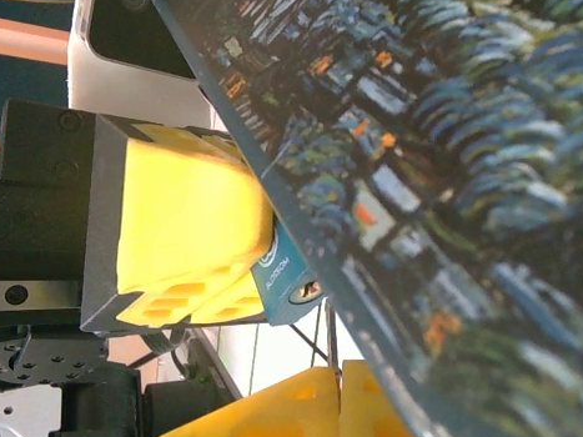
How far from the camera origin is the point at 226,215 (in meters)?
0.10

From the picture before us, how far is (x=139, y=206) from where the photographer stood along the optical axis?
0.355 ft

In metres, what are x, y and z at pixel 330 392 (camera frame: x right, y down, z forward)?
(0.006, 0.027, 0.078)

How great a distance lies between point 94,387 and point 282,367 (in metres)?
0.18

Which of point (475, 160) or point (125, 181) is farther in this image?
point (125, 181)

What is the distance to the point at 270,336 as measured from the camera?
0.39 metres

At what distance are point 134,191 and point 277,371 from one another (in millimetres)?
287

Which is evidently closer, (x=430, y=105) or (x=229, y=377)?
(x=430, y=105)

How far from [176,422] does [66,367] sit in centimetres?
20.0

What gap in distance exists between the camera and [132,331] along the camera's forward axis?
14.5cm

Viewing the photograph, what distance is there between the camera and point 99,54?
0.16 meters

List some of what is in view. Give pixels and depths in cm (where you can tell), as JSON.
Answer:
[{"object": "key", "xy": [332, 337]}, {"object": "padlock", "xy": [289, 280], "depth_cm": 10.0}]

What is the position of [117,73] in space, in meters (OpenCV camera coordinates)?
(-0.058, -0.049, 0.169)

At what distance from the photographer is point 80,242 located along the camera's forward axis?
0.16 m

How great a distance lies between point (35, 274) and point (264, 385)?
0.27 m

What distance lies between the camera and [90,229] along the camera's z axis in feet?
0.43

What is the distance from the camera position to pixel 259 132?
0.08 metres

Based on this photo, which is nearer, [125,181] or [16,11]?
[125,181]
